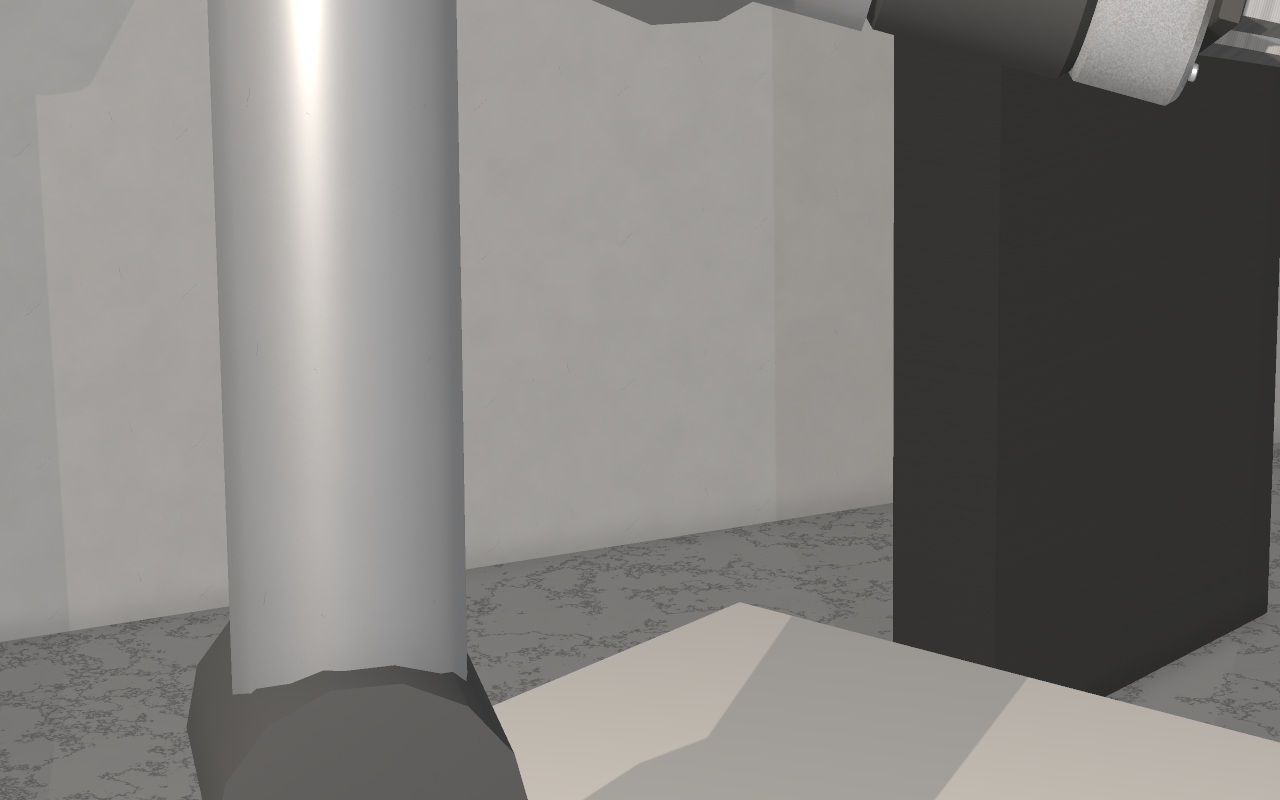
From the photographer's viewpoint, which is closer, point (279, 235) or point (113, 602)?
point (279, 235)

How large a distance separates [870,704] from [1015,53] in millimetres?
597

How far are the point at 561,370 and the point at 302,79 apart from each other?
3.507 metres

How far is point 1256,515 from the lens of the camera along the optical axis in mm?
4054

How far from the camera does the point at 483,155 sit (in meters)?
4.210

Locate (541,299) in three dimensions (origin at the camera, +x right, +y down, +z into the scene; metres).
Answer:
(-0.126, -0.129, 4.291)

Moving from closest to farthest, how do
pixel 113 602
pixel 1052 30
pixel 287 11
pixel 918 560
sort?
pixel 287 11 → pixel 1052 30 → pixel 918 560 → pixel 113 602

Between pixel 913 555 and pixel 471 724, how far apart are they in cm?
286.5

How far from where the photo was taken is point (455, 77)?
2.770 feet

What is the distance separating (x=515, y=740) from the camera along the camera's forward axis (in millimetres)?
1427

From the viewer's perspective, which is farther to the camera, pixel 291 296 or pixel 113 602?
pixel 113 602

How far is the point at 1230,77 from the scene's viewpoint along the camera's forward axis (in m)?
3.837

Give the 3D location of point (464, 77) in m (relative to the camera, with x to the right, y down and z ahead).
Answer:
(-0.218, -0.401, 4.173)

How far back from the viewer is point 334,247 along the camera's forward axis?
0.831m

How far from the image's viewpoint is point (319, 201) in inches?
32.59

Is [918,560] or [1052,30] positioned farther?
[918,560]

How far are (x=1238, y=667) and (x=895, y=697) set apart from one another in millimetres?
2553

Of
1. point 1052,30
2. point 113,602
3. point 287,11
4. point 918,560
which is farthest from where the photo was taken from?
point 113,602

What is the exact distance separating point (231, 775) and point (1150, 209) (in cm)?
299.7

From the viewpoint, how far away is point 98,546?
413.0cm

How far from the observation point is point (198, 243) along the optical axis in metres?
4.086

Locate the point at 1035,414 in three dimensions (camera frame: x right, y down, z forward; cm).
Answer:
(42.9, 1.6, 364.0)

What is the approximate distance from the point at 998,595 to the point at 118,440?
1.140m
